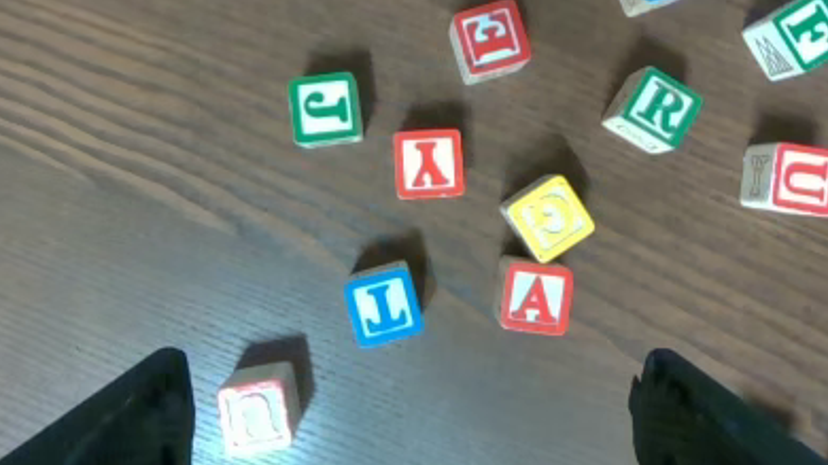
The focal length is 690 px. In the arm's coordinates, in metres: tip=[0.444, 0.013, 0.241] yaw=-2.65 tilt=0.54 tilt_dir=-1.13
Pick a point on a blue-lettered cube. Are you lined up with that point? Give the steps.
Blue-lettered cube: pixel (383, 294)
Spot straight below the gripper: (390, 253)
Gap right in the image: about -0.004 m
Gap up in the image: about -0.015 m
Image right, in the arm's axes = (cos(yaw), sin(yaw)) = (cos(-2.65), sin(-2.65)) = (-0.882, -0.472)
Image up, in the arm's axes = (-sin(yaw), cos(yaw)) = (0.472, -0.882)
Move = gap right * image right + gap up * image up = -0.004 * (-0.882, -0.472) + (-0.015) * (0.472, -0.882) = (-0.004, 0.015) m
New position = tip + move = (0.444, 0.013) + (-0.004, 0.015) = (0.440, 0.028) m
Length of the move = sqrt((-0.004)^2 + 0.015^2) = 0.016 m
Lined up (within 0.02 m)? 0.016 < 0.02, so yes
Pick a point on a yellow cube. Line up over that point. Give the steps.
Yellow cube: pixel (546, 217)
Spot straight below the gripper: (390, 253)
Gap right in the image: about 0.070 m
Gap up in the image: about 0.019 m
Image right, in the arm's axes = (cos(yaw), sin(yaw)) = (cos(-2.65), sin(-2.65)) = (-0.882, -0.472)
Image up, in the arm's axes = (-sin(yaw), cos(yaw)) = (0.472, -0.882)
Move = gap right * image right + gap up * image up = 0.070 * (-0.882, -0.472) + 0.019 * (0.472, -0.882) = (-0.053, -0.050) m
New position = tip + move = (0.444, 0.013) + (-0.053, -0.050) = (0.391, -0.037) m
Length of the move = sqrt((-0.053)^2 + (-0.050)^2) = 0.073 m
Lined up before the move (within 0.02 m)? 0.073 >= 0.02, so no
